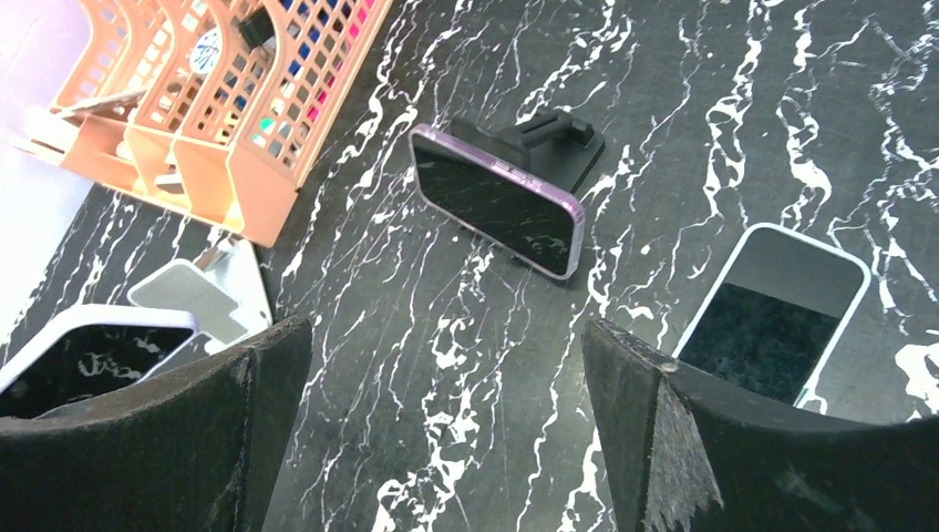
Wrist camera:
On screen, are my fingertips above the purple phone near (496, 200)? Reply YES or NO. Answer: NO.
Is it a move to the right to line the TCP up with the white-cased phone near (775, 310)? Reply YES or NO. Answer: YES
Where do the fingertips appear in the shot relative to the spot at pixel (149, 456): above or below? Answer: In the shot, the fingertips are above the spot at pixel (149, 456).
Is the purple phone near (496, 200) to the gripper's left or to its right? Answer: Looks like right.
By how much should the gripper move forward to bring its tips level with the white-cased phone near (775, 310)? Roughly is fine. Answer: Approximately 10 cm.
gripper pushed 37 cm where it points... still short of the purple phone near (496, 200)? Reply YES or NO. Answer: NO
